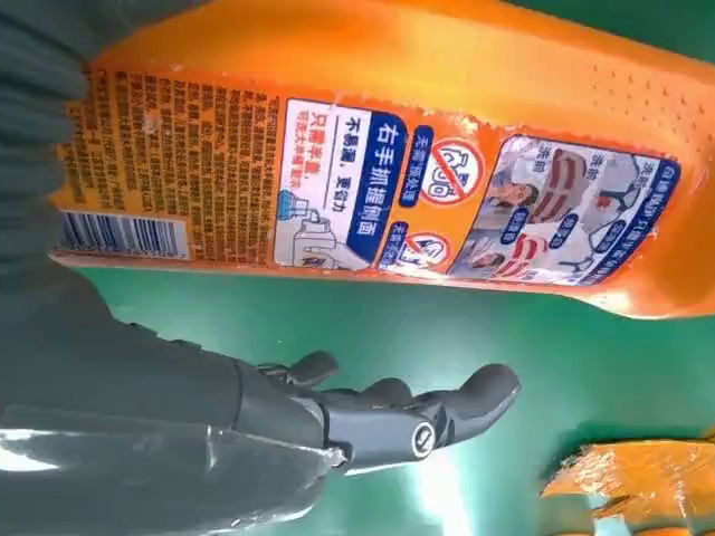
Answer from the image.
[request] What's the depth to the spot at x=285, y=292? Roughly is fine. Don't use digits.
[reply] Nine inches.
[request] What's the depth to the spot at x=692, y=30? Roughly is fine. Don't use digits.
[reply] Six inches.
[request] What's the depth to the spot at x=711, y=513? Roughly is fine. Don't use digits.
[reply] Twenty-one inches.
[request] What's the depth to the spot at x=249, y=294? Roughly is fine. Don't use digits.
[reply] Nine inches.
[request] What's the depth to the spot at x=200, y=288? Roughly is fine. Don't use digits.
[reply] Nine inches.
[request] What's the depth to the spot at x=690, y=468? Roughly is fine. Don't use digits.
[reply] Sixteen inches.
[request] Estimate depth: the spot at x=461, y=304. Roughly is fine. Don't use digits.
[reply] Nine inches.
